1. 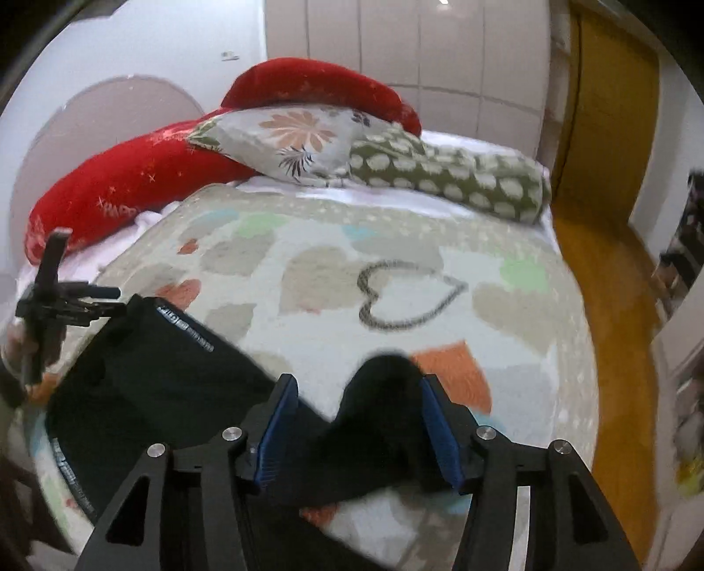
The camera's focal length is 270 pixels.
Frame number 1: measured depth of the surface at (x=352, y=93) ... 57.6 cm
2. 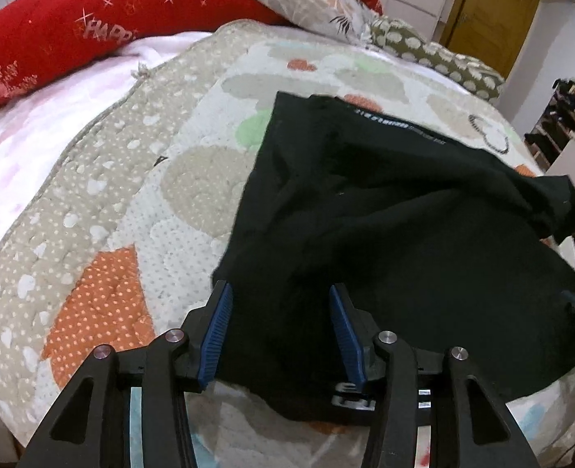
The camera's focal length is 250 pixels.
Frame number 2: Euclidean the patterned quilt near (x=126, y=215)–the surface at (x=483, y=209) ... 28.8 cm
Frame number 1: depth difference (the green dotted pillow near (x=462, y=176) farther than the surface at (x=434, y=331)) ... 15.9 cm
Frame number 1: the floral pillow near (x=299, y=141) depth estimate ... 53.0 cm
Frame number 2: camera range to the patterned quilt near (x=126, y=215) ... 15.0 cm
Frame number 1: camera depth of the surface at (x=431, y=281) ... 31.5 cm
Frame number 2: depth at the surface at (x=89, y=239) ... 12.9 cm
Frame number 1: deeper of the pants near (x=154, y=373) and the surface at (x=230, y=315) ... The surface at (x=230, y=315)
